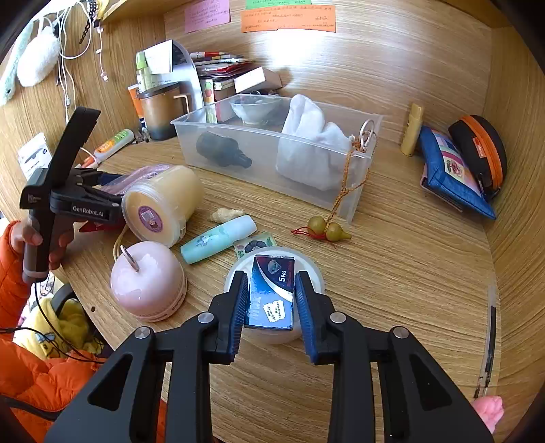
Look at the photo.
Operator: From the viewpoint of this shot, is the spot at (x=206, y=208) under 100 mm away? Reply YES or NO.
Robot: NO
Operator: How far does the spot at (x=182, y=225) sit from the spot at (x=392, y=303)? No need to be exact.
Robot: approximately 188 mm
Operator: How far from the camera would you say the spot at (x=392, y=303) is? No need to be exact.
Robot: approximately 143 mm
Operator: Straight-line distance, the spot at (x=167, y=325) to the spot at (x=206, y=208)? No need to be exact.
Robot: approximately 133 mm
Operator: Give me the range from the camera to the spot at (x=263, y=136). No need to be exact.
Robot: approximately 191 mm
